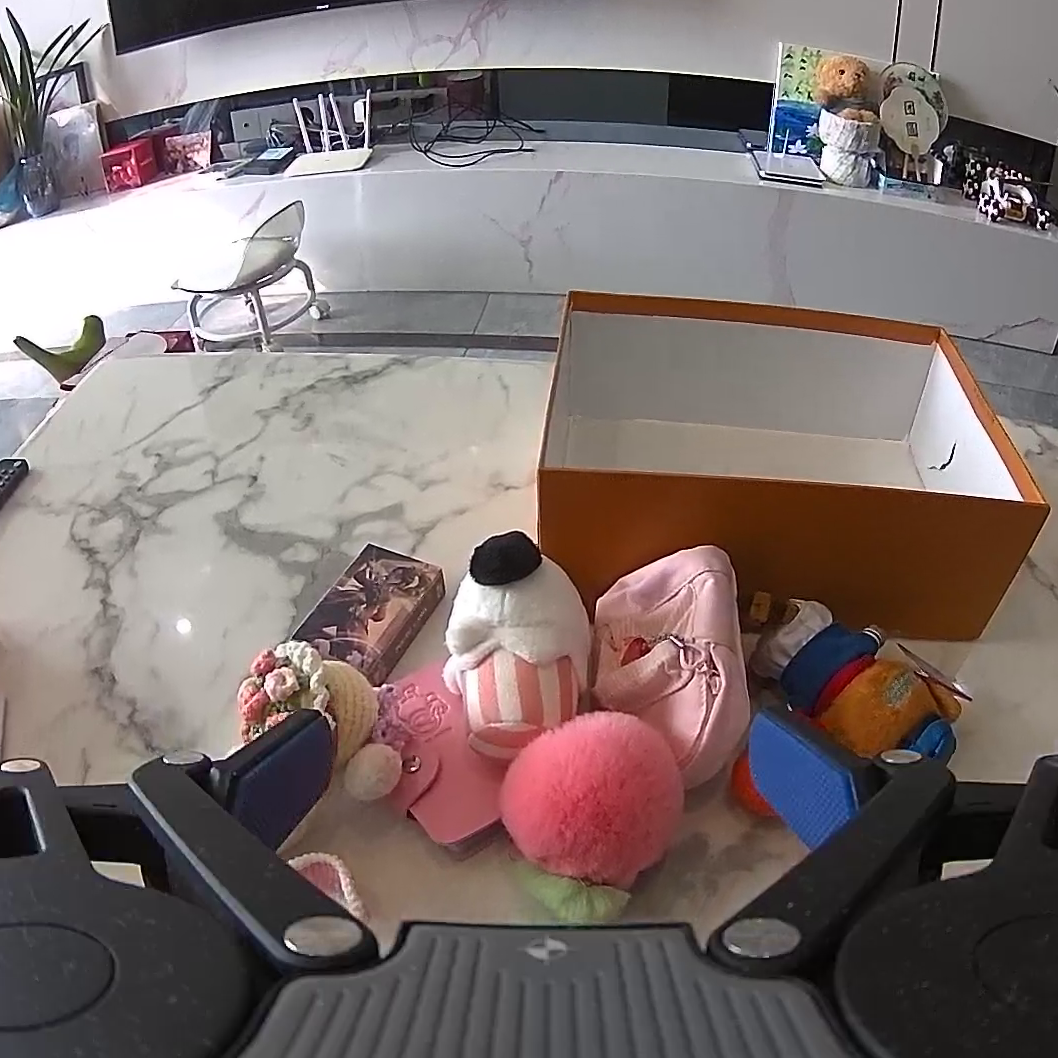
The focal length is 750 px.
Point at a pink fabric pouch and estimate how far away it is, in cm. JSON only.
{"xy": [666, 643], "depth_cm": 34.8}
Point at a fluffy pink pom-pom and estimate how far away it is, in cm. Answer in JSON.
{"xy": [593, 797], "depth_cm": 29.3}
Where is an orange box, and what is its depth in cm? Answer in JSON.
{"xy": [832, 449], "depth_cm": 56.8}
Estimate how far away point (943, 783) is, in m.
0.088
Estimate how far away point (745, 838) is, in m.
0.350
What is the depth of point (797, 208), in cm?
140.9
